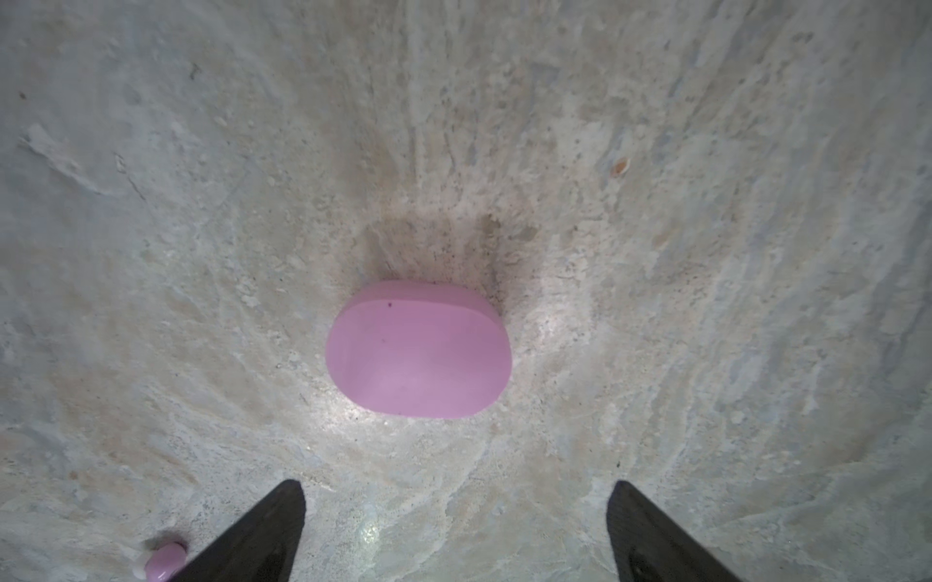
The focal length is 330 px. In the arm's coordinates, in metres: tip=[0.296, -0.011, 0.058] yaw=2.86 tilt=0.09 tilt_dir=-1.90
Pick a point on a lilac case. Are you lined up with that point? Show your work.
Lilac case: pixel (418, 352)
Where the gripper would land: (453, 390)
Gap right in the image ≈ -0.011 m
Gap up in the image ≈ 0.031 m
Image right, in the arm's axes = (cos(yaw), sin(yaw)) = (cos(2.86), sin(2.86)) = (-0.961, 0.278)
Image up, in the arm's axes = (-sin(yaw), cos(yaw)) = (-0.278, -0.961)
Move = gap right * image right + gap up * image up = -0.011 * (-0.961, 0.278) + 0.031 * (-0.278, -0.961) = (0.002, -0.033) m
New position = tip + move = (0.296, -0.011) + (0.002, -0.033) = (0.298, -0.044) m
Length of the move = sqrt(0.002^2 + (-0.033)^2) = 0.033 m
Lined up (within 0.02 m)? 0.033 >= 0.02, so no
